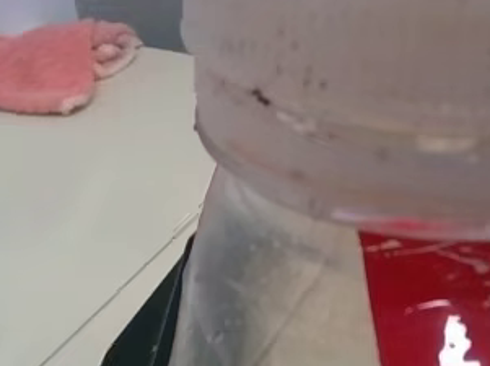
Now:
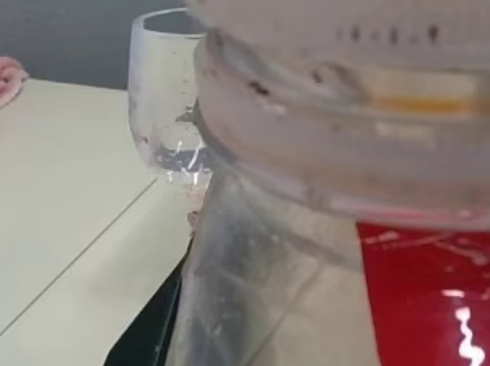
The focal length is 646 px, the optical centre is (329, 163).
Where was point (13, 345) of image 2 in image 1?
[126, 310]
